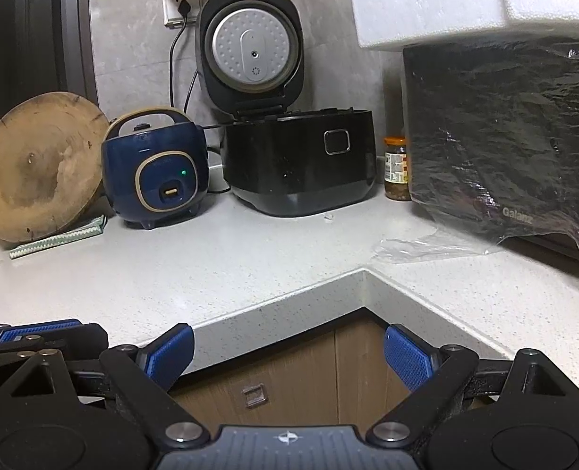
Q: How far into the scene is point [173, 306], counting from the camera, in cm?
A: about 38.0 cm
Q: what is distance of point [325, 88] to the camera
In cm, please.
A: about 89.0 cm
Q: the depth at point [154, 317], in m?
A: about 0.360 m
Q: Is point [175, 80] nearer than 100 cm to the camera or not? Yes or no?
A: yes
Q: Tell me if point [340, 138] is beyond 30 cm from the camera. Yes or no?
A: yes
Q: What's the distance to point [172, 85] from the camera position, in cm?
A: about 78.7 cm
